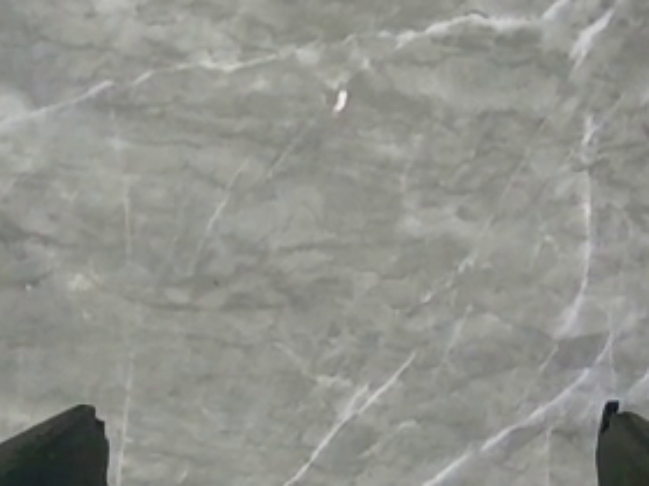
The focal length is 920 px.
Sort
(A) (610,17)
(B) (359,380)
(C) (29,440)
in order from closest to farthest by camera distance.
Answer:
(C) (29,440) < (A) (610,17) < (B) (359,380)

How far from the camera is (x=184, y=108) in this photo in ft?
1.119

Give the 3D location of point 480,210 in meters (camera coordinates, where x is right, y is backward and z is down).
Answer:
(0.059, -0.342, -0.012)

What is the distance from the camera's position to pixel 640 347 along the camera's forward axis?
34.9 cm

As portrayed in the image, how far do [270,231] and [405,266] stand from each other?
2.07 inches

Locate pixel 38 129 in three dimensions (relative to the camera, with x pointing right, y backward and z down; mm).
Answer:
(-104, -345, -41)

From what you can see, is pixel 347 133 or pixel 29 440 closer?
pixel 29 440

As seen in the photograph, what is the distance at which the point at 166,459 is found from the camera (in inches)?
14.41

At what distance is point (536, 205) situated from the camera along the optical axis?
341 millimetres

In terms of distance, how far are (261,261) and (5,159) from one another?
0.331 ft

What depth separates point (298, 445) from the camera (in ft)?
1.189

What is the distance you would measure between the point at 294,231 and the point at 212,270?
0.035 m

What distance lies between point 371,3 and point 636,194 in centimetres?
12.0

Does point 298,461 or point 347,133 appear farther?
point 298,461

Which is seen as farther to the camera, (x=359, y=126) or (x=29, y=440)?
(x=359, y=126)

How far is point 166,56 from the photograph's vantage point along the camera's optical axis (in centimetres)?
33.8

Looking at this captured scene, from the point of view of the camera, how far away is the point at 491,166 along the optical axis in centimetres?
33.9

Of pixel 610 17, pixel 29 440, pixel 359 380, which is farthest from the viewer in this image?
pixel 359 380

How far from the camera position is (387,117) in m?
0.338

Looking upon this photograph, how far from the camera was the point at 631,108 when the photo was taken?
33.3 centimetres

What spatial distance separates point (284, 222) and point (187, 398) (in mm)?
81

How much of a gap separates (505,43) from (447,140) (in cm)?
4.0

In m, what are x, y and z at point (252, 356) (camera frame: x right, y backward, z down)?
(-0.028, -0.357, 0.045)
